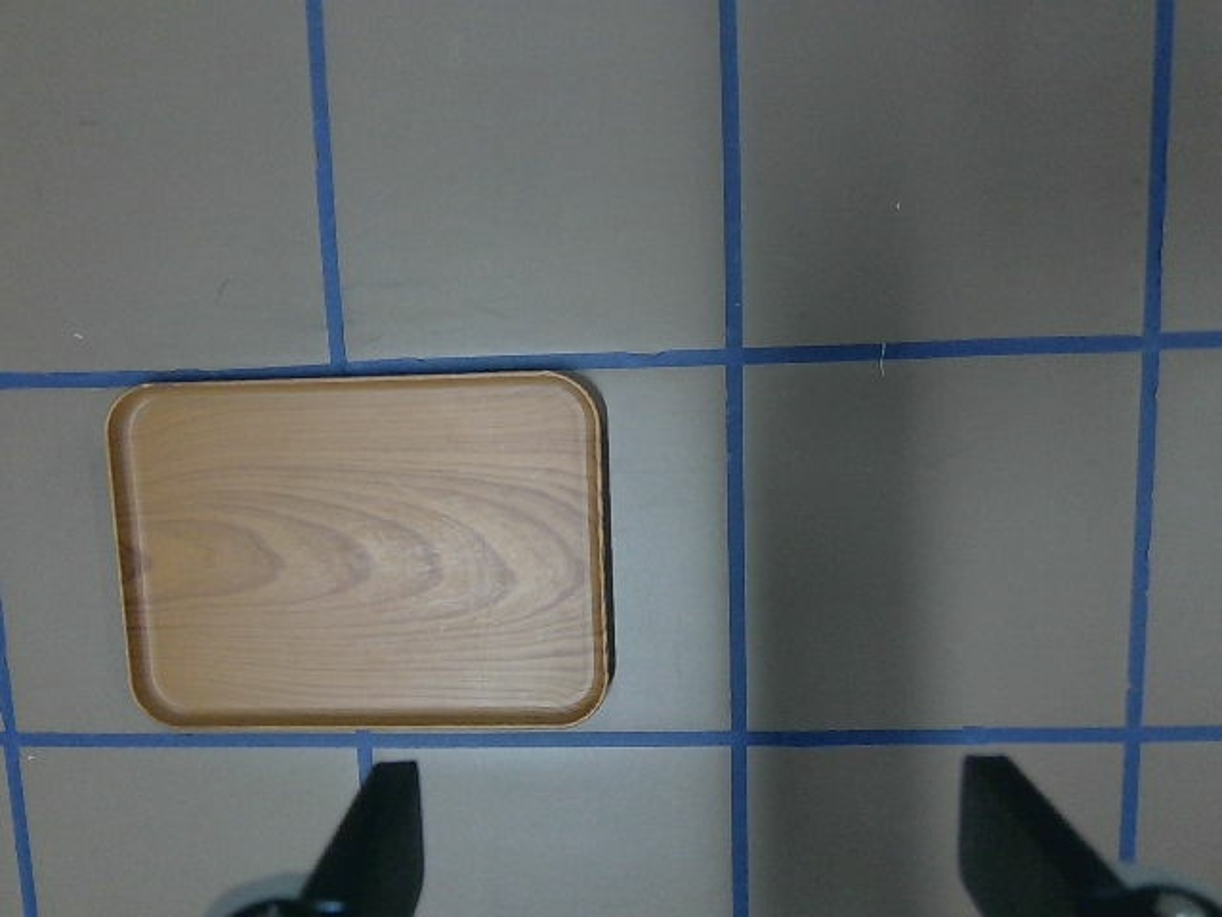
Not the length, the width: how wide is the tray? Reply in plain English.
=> The true width of the tray is 223 millimeters.
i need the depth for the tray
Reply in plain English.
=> The tray lies at roughly 555 millimeters from the camera.
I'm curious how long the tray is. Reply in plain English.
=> The real-world length of the tray comes to approximately 315 millimeters.
